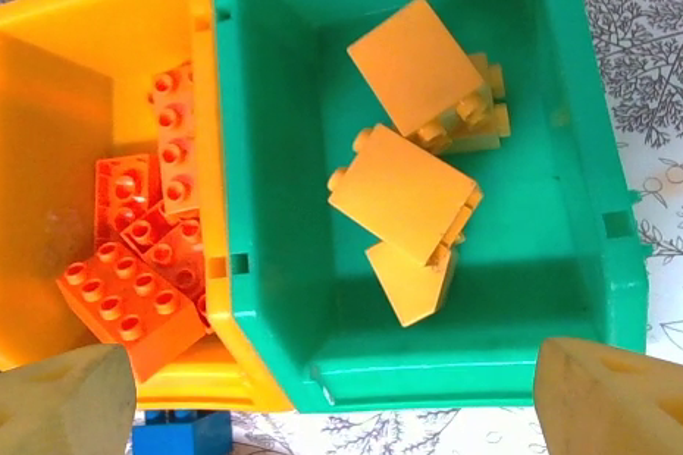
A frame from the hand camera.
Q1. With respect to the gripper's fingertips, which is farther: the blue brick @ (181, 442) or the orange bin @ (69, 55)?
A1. orange bin

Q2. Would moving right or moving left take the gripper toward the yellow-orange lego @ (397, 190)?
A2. right

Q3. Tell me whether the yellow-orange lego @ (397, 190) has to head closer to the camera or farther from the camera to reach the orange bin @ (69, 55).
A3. farther

